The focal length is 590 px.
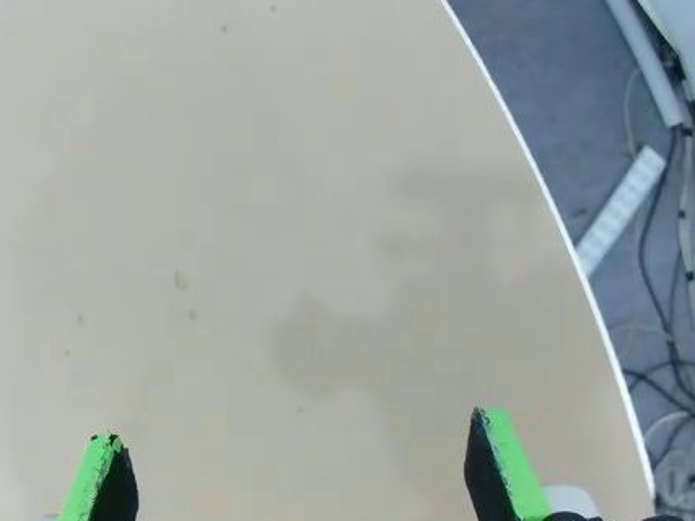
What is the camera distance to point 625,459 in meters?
0.300

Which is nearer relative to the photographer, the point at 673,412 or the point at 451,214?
the point at 451,214

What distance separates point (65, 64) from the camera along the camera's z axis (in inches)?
16.20

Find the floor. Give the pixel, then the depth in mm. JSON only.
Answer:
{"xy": [686, 315], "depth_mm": 1151}

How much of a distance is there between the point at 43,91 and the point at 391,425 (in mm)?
361

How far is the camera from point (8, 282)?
415 mm

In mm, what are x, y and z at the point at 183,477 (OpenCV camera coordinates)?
(-108, 145, 368)

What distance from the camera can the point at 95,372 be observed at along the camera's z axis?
1.276 feet

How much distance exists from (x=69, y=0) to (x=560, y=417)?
463 millimetres

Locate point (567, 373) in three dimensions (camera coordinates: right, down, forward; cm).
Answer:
(12.4, 6.1, 31.2)

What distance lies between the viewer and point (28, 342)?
0.406m

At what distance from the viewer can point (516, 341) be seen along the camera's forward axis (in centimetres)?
32.1

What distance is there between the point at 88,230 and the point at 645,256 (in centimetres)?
114.3

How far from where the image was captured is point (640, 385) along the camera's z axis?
3.803 ft

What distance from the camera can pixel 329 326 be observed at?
1.138ft

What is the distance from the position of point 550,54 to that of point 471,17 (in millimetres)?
194

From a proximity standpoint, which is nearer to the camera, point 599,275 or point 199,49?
point 199,49

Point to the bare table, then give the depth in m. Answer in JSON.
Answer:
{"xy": [248, 217], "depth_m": 0.364}

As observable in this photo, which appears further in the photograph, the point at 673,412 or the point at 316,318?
the point at 673,412
